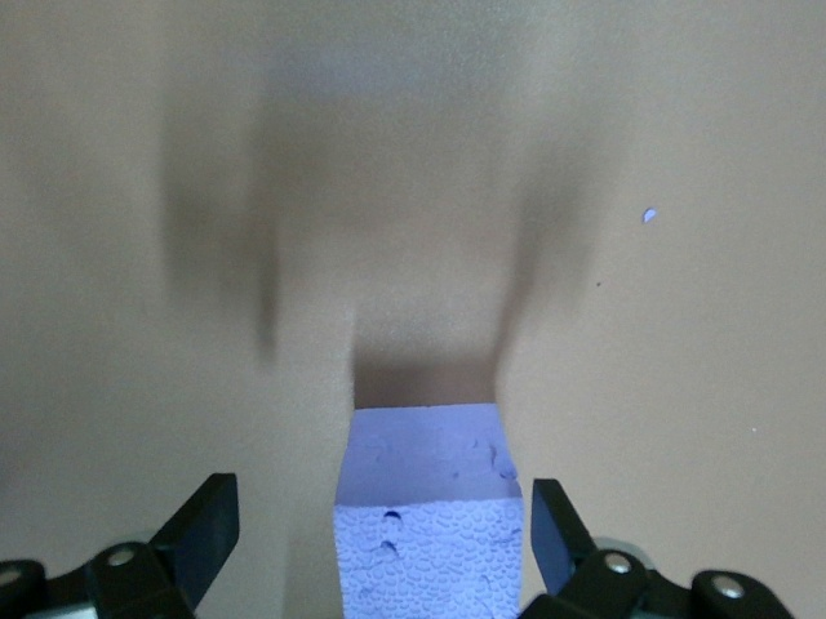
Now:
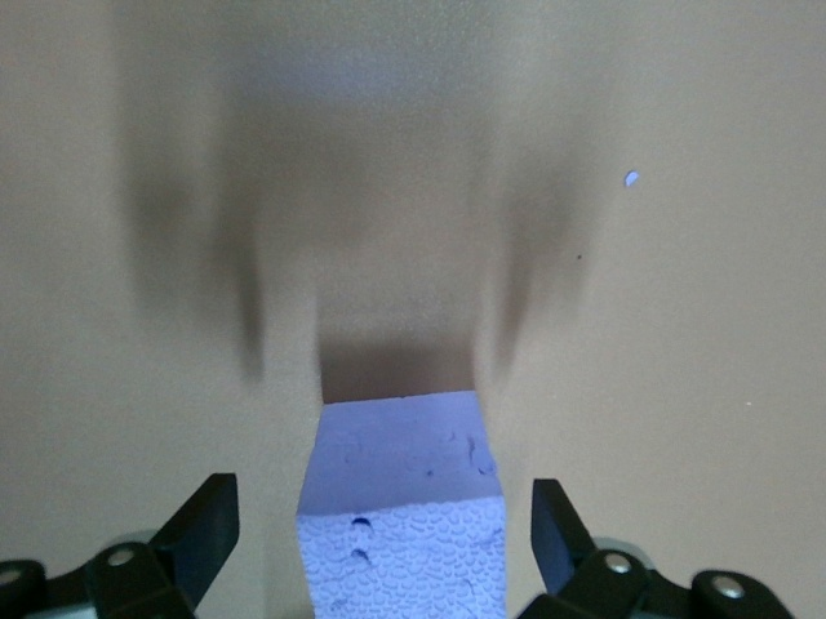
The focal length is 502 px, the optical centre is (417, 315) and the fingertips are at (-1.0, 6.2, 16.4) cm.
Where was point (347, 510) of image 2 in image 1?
[381, 504]
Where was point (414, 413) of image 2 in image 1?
[440, 421]
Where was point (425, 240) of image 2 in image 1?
[447, 249]
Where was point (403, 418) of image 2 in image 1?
[429, 425]
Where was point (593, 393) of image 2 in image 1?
[606, 411]
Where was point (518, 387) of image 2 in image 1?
[536, 403]
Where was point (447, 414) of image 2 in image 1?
[470, 423]
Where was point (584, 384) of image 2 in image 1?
[598, 403]
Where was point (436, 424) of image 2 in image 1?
[461, 432]
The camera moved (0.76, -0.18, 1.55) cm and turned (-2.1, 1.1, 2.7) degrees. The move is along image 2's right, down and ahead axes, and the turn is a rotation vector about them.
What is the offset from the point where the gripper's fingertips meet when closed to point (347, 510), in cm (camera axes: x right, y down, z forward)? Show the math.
Match in image 1: (381, 504)
Lens distortion: small
Corrected for the turn = (381, 504) rotated by (2.1, -1.1, -2.7) degrees = (380, 485)
Parallax in x = 380 - 347 = 33 px
Pixels from centre = 380 - 417 = -37 px
Depth = (focal length * move right - pixels from centre * move ahead) / parallax = (502 * 0.76 - (-37) * 1.55) / 33 = (381.52 - (-57.35)) / 33 = 438.87 / 33 = 13.3 cm
Right of the camera = (x - centre x) * depth / focal length = (347 - 417) * 13.3 / 502 = -1.9 cm
Down from the camera = (y - centre y) * depth / focal length = (510 - 315) * 13.3 / 502 = 5.2 cm
Offset = (right, down, depth) - fingertips = (-1.9, 5.2, 13.3) - (-1.0, 6.2, 16.4) = (-0.9, -1.0, -3.1) cm
Would the fingertips close on that exact spot? maybe
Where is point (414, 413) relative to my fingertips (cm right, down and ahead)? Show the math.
Match in image 1: (440, 421)
Lens distortion: small
Corrected for the turn = (440, 421) rotated by (2.1, -1.1, -2.7) degrees = (435, 401)
Parallax in x = 435 - 414 = 21 px
Pixels from centre = 435 - 417 = 18 px
Depth = (focal length * move right - pixels from centre * move ahead) / parallax = (502 * 0.76 - 18 * 1.55) / 21 = (381.52 - 27.9) / 21 = 353.62 / 21 = 16.8 cm
Right of the camera = (x - centre x) * depth / focal length = (414 - 417) * 16.8 / 502 = -0.1 cm
Down from the camera = (y - centre y) * depth / focal length = (413 - 315) * 16.8 / 502 = 3.3 cm
Offset = (right, down, depth) - fingertips = (-0.1, 3.3, 16.8) - (-1.0, 6.2, 16.4) = (0.9, -2.9, 0.4) cm
Would the fingertips close on that exact spot? no
